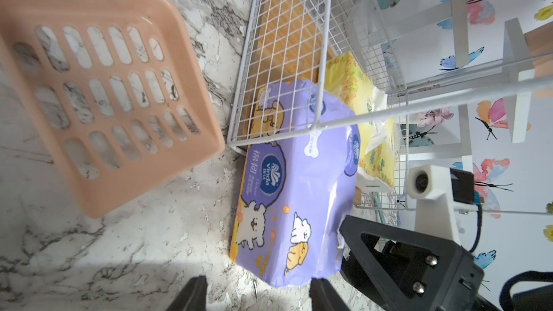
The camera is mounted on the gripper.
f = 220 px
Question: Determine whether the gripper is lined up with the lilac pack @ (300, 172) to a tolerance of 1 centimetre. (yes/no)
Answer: No.

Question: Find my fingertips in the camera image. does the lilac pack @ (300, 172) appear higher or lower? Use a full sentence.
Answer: The lilac pack @ (300, 172) is higher in the camera image.

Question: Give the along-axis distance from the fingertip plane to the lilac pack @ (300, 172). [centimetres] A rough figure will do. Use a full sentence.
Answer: The approach-axis offset between the TCP and the lilac pack @ (300, 172) is 7 centimetres.

